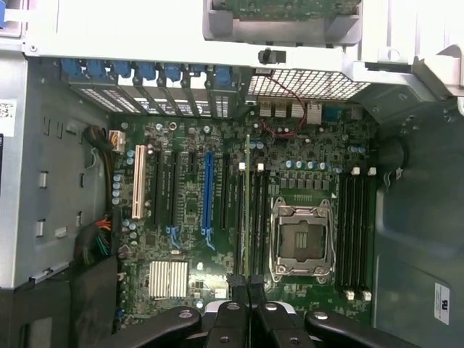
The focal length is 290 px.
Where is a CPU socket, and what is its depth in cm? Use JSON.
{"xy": [301, 250], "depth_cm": 34.9}
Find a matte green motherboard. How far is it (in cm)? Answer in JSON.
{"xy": [179, 251], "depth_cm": 34.6}
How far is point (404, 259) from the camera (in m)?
0.298
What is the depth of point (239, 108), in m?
0.346
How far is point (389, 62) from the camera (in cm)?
22.1
